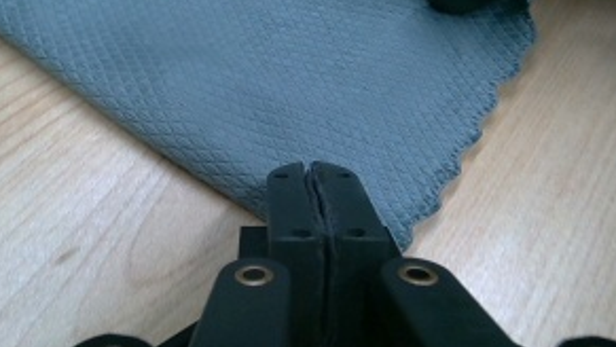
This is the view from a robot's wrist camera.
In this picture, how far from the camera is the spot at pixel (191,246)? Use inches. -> About 4.1 in from the camera.
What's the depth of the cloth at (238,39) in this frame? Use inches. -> Somewhere near 4.9 in.
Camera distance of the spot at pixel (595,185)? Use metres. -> 0.137 m, roughly.
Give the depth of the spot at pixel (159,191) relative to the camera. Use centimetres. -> I'd estimate 10.8 cm.
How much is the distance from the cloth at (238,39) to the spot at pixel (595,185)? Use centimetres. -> Best guess: 10.8 cm.
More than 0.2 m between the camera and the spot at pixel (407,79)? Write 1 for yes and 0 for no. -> 0
